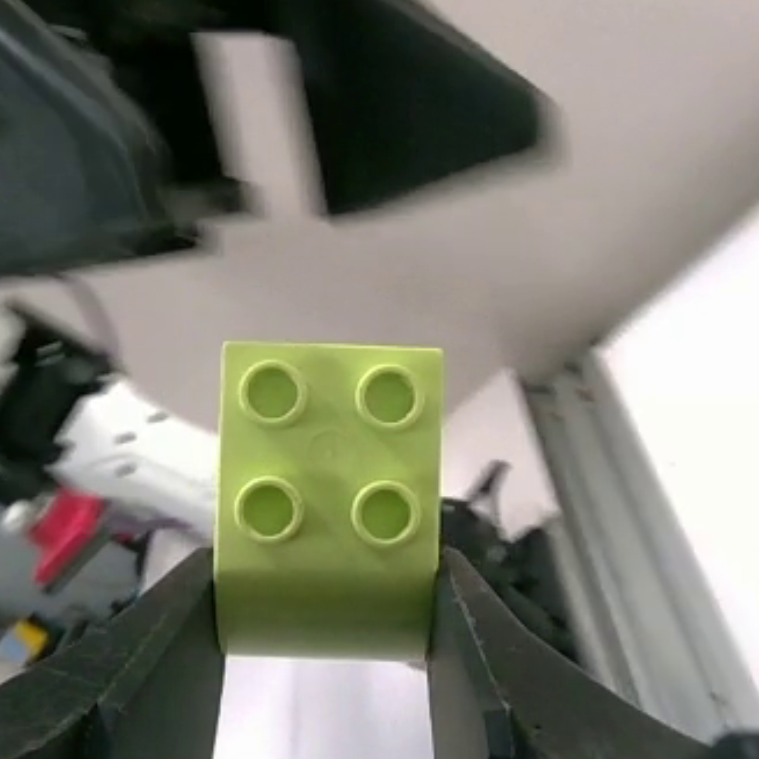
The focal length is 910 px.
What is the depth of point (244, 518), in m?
0.126
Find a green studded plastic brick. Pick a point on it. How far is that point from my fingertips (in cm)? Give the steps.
Where the fingertips would meet: at (325, 570), depth ~ 14.9 cm
Green studded plastic brick: at (328, 470), depth ~ 12.8 cm
Ahead = object depth - fingertip depth = 12.8 - 14.9 = -2.1 cm
Right of the fingertips ~ 0.1 cm
Down from the fingertips ~ -1.7 cm
Total distance = sqrt(ahead**2 + right**2 + down**2) = sqrt((-2.1)**2 + 0.1**2 + (-1.7)**2) = 2.7 cm
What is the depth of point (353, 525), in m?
0.127
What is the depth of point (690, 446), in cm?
57.9
